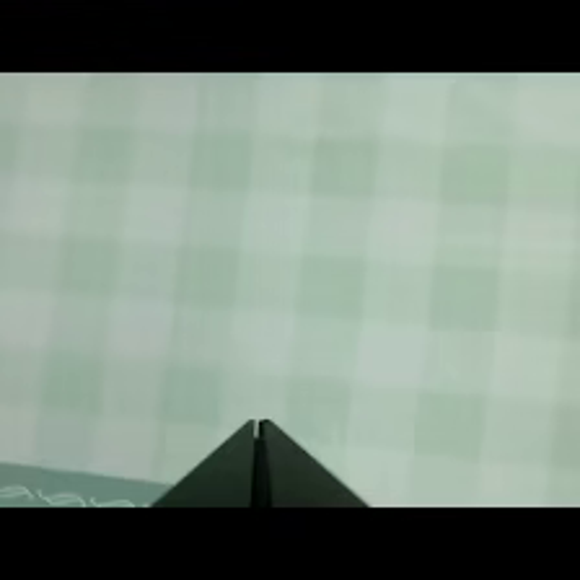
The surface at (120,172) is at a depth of 15.8 in.
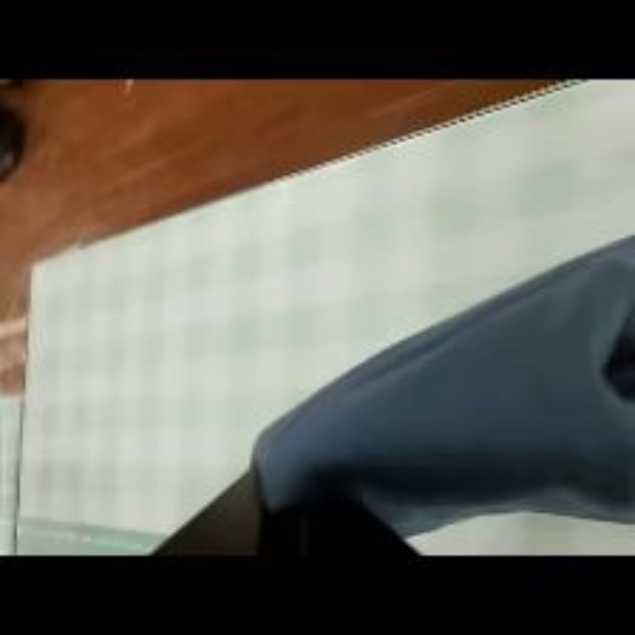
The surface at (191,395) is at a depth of 29.2 in.
